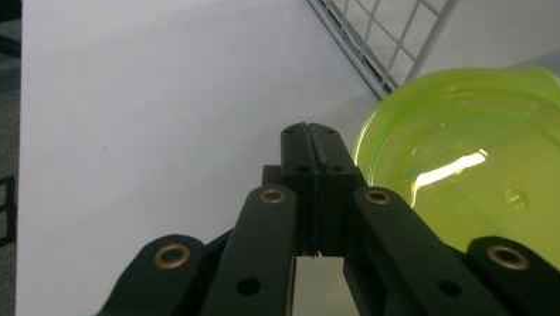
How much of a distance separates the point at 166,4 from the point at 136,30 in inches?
1.25

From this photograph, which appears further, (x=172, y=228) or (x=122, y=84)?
(x=122, y=84)

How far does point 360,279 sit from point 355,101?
12.9 cm

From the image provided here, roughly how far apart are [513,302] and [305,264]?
0.097m

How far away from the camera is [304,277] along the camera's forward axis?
138 millimetres

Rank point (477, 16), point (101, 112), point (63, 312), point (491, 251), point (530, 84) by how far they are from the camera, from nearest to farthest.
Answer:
1. point (491, 251)
2. point (530, 84)
3. point (63, 312)
4. point (101, 112)
5. point (477, 16)

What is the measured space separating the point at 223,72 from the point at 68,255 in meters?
0.127

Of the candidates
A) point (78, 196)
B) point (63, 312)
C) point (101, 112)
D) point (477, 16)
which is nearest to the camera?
point (63, 312)

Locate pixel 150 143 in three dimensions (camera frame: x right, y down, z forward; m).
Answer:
(-0.070, -0.008, 0.169)

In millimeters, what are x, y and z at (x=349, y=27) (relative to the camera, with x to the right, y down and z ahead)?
(46, -86, 201)

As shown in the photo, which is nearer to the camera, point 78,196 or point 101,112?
point 78,196

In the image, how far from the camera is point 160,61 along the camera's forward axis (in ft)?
0.652

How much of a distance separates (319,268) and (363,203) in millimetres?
76

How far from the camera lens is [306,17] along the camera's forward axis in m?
0.221

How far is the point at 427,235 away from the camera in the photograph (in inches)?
2.49

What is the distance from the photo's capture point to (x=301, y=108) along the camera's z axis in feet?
0.592

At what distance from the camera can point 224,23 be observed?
21.6cm

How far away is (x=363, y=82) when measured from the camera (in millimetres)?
192

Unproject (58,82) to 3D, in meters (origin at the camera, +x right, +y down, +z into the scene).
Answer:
(-0.135, -0.046, 0.190)

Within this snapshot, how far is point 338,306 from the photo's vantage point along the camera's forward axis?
13.2 centimetres

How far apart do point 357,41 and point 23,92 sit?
0.683ft

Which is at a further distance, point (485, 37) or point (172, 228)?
point (485, 37)

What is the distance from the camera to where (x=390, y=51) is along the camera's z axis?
7.29 inches
